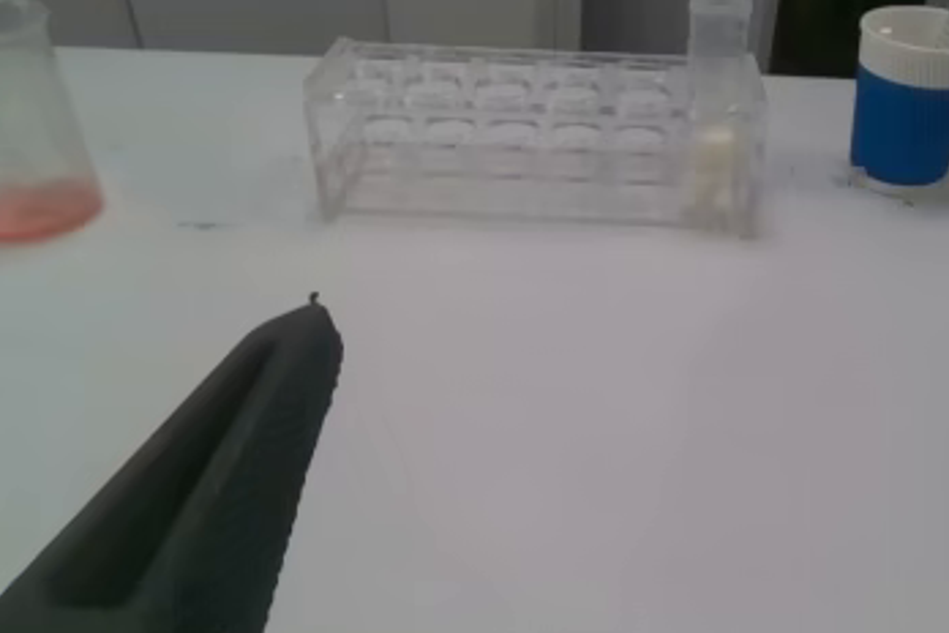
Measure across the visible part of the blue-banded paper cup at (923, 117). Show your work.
Real size ≈ 10.3 cm
Opposite edges: (917, 184), (934, 8)
Apparent size = sqrt((934 - 917)^2 + (184 - 8)^2) = 177 px
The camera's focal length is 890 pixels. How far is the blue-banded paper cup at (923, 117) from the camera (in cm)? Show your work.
Distance = focal length * real size / apparent size = 890 * 10.3 / 177 = 51.8 cm
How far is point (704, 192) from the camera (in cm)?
47.4
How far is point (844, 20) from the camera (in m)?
2.898
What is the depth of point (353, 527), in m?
0.321
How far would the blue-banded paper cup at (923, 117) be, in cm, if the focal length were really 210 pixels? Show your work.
Distance = focal length * real size / apparent size = 210 * 10.3 / 177 = 12.2 cm
